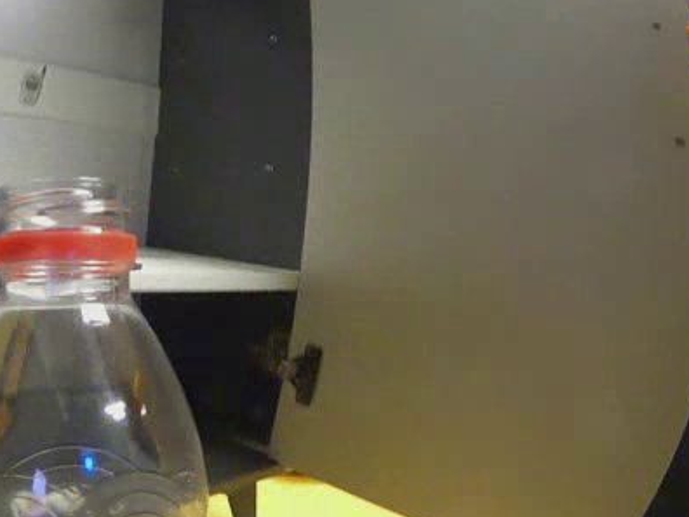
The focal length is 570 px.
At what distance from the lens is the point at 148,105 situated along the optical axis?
678mm

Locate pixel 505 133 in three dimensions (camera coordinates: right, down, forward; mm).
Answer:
(140, -110, 435)

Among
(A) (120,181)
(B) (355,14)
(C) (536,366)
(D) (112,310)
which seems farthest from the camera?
(A) (120,181)

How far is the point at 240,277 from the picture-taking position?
46.1 centimetres

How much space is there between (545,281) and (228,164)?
380 millimetres

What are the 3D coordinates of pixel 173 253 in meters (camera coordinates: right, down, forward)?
(-0.194, -0.007, 0.610)

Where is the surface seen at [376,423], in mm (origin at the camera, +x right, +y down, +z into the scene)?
(38, 161, 485)

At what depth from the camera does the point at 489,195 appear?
443 mm

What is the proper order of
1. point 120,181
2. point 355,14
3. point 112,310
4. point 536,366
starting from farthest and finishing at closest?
point 120,181, point 355,14, point 536,366, point 112,310

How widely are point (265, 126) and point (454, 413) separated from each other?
37.4 cm

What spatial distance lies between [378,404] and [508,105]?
302mm

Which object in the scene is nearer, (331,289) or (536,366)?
(536,366)

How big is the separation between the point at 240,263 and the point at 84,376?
517 mm

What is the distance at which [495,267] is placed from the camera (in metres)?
0.439

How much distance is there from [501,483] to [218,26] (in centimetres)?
62.7

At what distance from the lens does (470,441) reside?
43.6 centimetres

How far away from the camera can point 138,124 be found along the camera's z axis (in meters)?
0.667

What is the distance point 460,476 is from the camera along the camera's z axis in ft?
1.427

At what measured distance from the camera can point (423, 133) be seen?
475 millimetres

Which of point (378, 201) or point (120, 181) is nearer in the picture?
point (378, 201)

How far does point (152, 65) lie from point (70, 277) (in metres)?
0.701

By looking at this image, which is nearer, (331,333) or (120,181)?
(331,333)

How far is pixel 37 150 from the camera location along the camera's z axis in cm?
55.9
